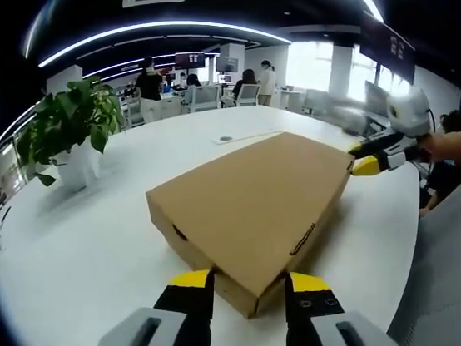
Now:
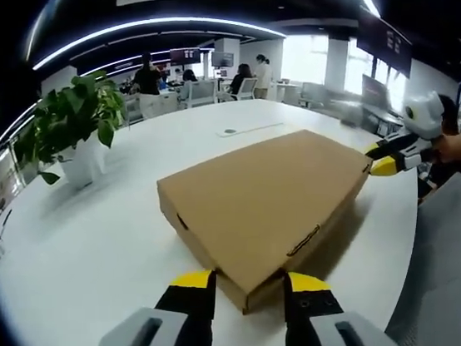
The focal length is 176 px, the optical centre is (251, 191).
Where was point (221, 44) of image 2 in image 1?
[227, 49]
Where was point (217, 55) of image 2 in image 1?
[221, 60]
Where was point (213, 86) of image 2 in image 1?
[216, 92]
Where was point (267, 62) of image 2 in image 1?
[272, 68]
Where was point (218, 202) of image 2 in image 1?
[190, 220]
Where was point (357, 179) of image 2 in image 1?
moved
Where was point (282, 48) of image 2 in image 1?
[287, 55]
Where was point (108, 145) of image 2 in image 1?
[101, 151]
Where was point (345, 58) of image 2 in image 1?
[349, 65]
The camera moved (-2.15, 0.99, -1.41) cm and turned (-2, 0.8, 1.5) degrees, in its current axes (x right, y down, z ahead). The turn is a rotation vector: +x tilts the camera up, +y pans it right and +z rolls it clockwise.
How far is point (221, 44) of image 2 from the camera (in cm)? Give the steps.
Match in image 1: (227, 49)
Lens distortion: too large to triangulate
Depth ≈ 408.0 cm
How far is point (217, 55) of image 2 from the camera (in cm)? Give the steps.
Match in image 1: (221, 60)
Lens distortion: too large to triangulate
Depth ≈ 270.4 cm
